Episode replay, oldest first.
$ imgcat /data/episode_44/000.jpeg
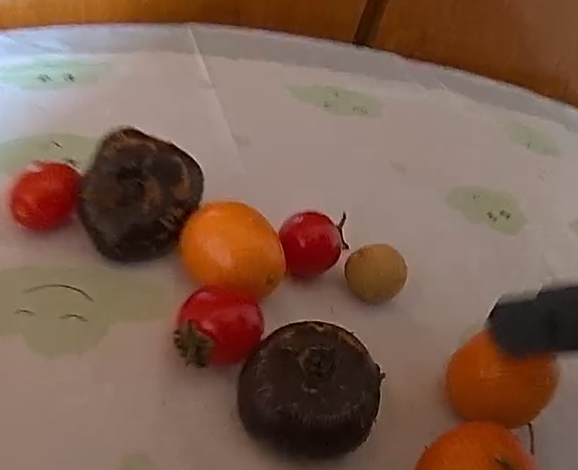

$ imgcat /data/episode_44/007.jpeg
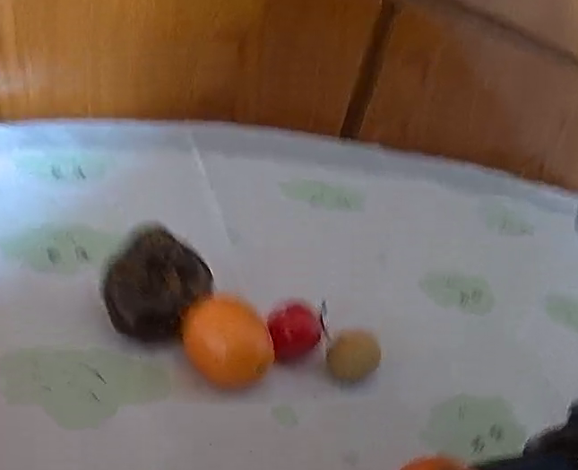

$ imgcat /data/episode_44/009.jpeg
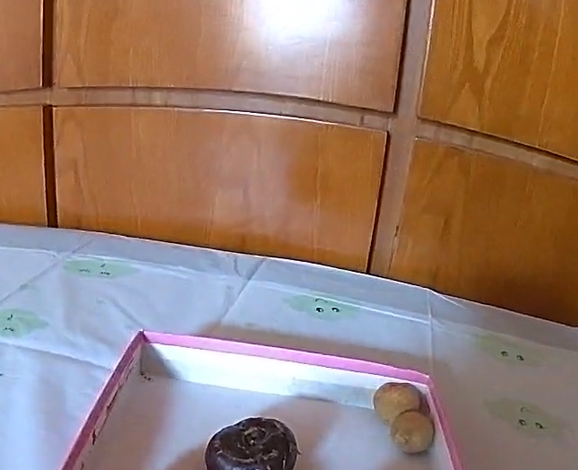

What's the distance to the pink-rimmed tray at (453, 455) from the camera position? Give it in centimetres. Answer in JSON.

{"value_cm": 25.8}

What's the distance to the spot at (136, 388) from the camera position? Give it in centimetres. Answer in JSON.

{"value_cm": 31.0}

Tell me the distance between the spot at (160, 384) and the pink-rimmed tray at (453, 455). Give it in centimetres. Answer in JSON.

{"value_cm": 17.9}

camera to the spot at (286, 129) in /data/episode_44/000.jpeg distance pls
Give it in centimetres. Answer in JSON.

{"value_cm": 31.1}

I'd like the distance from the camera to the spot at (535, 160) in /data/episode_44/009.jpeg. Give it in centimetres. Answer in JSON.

{"value_cm": 50.9}

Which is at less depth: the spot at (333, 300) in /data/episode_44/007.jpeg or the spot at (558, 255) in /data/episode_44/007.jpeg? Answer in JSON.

{"value": "spot at (333, 300) in /data/episode_44/007.jpeg"}

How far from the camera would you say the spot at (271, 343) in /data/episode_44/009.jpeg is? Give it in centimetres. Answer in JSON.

{"value_cm": 39.3}

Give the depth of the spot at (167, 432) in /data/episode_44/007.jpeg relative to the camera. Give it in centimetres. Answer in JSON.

{"value_cm": 19.0}

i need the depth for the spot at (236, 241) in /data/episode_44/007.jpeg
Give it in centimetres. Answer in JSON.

{"value_cm": 31.8}

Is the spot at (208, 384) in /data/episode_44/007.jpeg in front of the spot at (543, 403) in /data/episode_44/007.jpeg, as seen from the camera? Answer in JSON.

{"value": true}

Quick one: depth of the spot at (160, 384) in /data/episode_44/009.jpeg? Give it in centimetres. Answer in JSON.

{"value_cm": 32.2}

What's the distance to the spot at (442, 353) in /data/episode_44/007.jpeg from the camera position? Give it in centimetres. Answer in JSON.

{"value_cm": 28.2}

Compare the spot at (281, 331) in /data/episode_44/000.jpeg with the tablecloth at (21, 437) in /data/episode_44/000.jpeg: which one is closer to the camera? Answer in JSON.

{"value": "tablecloth at (21, 437) in /data/episode_44/000.jpeg"}

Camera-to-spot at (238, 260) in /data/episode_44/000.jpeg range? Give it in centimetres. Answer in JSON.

{"value_cm": 18.6}

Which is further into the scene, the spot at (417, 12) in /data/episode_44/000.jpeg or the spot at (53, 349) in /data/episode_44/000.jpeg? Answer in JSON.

{"value": "spot at (417, 12) in /data/episode_44/000.jpeg"}

